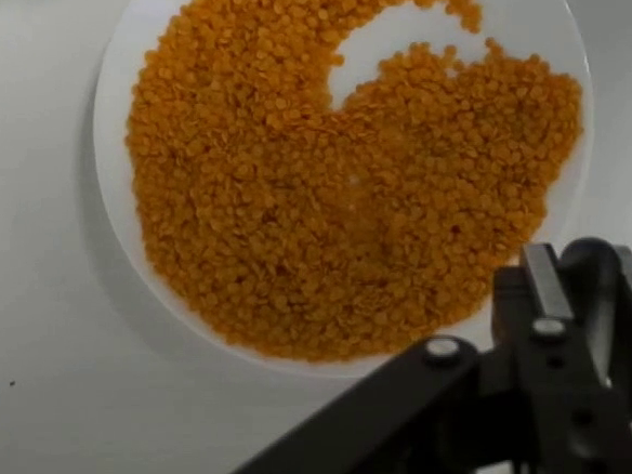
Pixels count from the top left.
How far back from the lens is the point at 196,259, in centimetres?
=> The depth is 29.0 centimetres.
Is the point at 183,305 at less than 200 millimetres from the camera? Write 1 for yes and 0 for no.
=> 0
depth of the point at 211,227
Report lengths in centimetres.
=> Its depth is about 28.9 centimetres.
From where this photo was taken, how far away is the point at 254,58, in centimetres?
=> 28.8 centimetres.
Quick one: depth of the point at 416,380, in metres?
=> I'd say 0.112 metres.
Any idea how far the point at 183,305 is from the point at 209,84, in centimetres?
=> Estimated: 8.6 centimetres.
